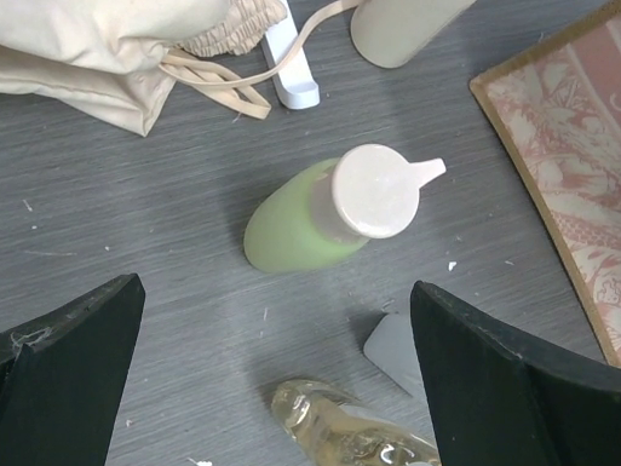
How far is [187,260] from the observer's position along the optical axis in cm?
38.4

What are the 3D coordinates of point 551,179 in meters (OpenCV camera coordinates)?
(0.233, -0.052, 0.472)

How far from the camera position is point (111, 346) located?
12.0 cm

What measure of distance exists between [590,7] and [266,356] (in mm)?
521

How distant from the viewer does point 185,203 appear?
388 millimetres

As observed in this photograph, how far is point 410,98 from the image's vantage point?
0.463m

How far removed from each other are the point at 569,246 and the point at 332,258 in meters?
0.309

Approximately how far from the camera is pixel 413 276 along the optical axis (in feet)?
1.458

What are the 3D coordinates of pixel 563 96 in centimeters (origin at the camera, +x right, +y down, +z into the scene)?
(22.2, -12.0, 42.7)

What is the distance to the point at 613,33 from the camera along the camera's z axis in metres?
0.365

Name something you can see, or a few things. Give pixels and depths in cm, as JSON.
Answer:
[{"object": "green-yellow bottle", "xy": [300, 224], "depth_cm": 27.9}]

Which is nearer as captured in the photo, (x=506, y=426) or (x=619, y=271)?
(x=506, y=426)

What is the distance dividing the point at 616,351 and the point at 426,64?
13.50 inches

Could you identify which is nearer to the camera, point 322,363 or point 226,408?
point 226,408

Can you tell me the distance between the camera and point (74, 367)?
97 mm

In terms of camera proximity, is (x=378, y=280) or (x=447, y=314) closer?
(x=447, y=314)

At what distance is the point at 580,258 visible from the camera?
19.03 inches

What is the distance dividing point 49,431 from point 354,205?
0.565 ft
